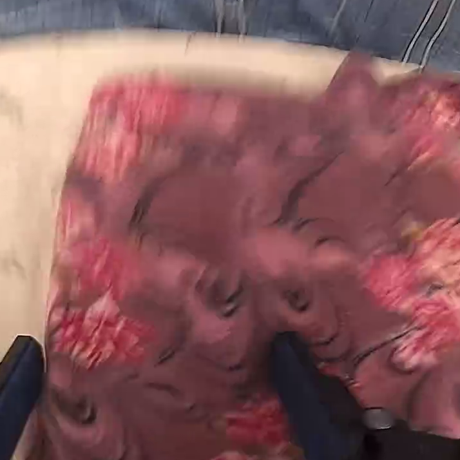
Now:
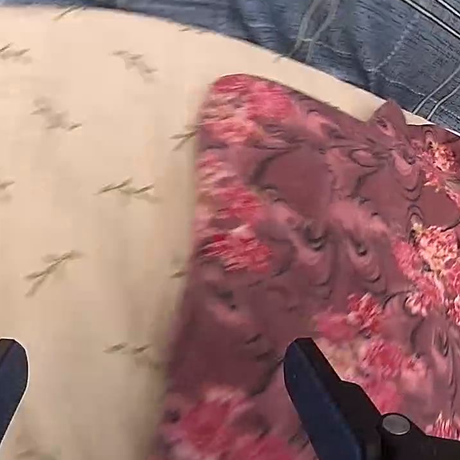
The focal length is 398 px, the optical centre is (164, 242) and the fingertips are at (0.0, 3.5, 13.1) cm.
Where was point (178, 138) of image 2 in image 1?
[54, 186]
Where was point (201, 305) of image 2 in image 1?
[48, 420]
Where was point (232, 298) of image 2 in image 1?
[86, 408]
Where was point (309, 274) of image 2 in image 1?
[214, 354]
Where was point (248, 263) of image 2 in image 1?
[111, 352]
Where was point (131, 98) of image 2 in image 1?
[0, 149]
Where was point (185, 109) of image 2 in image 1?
[65, 144]
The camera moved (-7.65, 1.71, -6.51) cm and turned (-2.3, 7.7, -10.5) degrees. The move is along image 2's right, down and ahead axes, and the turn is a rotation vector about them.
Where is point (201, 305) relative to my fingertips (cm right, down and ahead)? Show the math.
Same point in image 1: (48, 420)
Lens distortion: significant, but it mostly cancels in the depth
Corrected for the turn = (48, 420) rotated by (2.3, -7.7, 10.5) degrees = (-41, 381)
Disparity in x = -41 - 201 = -242 px
Pixels from centre = -41 - 164 = -205 px
Depth = (focal length * move right - pixels from centre * move ahead) / disparity = (398 * (-7.65) - (-205) * (-6.51)) / (-242) = (-3044.7 - 1334.55) / (-242) = -4379.25 / (-242) = 18.1 cm
Right of the camera = (x - centre x) * depth / focal length = (201 - 164) * 18.1 / 398 = 1.7 cm
Down from the camera = (y - centre y) * depth / focal length = (305 - 242) * 18.1 / 398 = 2.9 cm
Offset = (right, down, depth) - fingertips = (1.7, 2.9, 18.1) - (0.0, 3.5, 13.1) = (1.7, -0.6, 5.0) cm
Is that point where the fingertips would close? no
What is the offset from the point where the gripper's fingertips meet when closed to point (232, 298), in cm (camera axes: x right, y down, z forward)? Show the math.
Same point in image 1: (86, 408)
Lens distortion: significant, but it mostly cancels in the depth
Corrected for the turn = (86, 408) rotated by (2.3, -7.7, 10.5) degrees = (2, 374)
Disparity in x = 2 - 232 = -230 px
Pixels from centre = 2 - 164 = -162 px
Depth = (focal length * move right - pixels from centre * move ahead) / disparity = (398 * (-7.65) - (-162) * (-6.51)) / (-230) = (-3044.7 - 1054.62) / (-230) = -4099.32 / (-230) = 17.8 cm
Right of the camera = (x - centre x) * depth / focal length = (232 - 164) * 17.8 / 398 = 3.0 cm
Down from the camera = (y - centre y) * depth / focal length = (298 - 242) * 17.8 / 398 = 2.5 cm
Offset = (right, down, depth) - fingertips = (3.0, 2.5, 17.8) - (0.0, 3.5, 13.1) = (3.0, -1.0, 4.7) cm
Is that point where the fingertips would close? no
